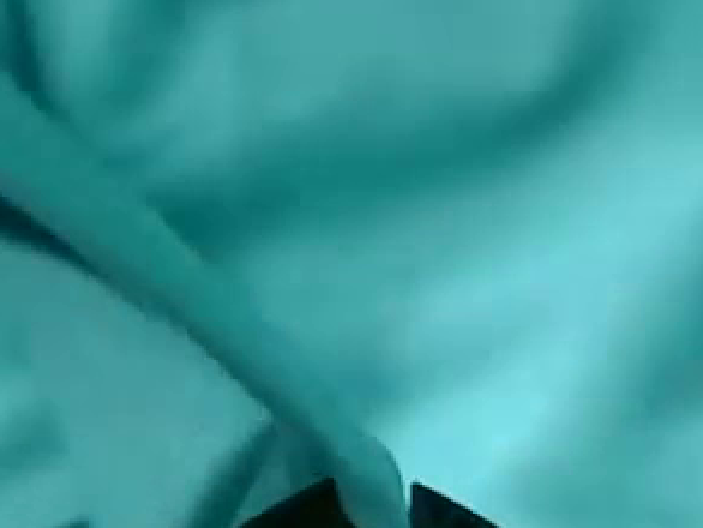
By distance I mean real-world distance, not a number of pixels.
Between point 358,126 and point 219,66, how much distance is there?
21mm

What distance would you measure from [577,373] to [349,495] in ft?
0.17

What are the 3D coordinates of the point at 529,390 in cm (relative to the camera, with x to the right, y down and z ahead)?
(2.7, 1.9, 16.5)

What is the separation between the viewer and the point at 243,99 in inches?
6.11

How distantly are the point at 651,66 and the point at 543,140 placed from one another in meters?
0.02

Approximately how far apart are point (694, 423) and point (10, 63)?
11.5cm

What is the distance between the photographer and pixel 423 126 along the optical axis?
15.7 centimetres

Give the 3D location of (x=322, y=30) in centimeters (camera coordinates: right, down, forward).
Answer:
(-0.4, -3.2, 15.4)

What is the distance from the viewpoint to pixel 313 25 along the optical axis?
15.4 cm

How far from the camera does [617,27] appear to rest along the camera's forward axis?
157mm

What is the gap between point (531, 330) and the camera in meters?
0.16

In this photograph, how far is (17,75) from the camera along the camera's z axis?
155 mm

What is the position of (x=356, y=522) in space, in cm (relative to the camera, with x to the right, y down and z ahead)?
(0.0, 3.1, 12.8)

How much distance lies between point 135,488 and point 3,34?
0.07m

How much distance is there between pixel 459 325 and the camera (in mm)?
160

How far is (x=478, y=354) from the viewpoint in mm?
162

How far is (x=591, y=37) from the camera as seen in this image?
0.16 m

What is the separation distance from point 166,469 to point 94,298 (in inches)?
1.06
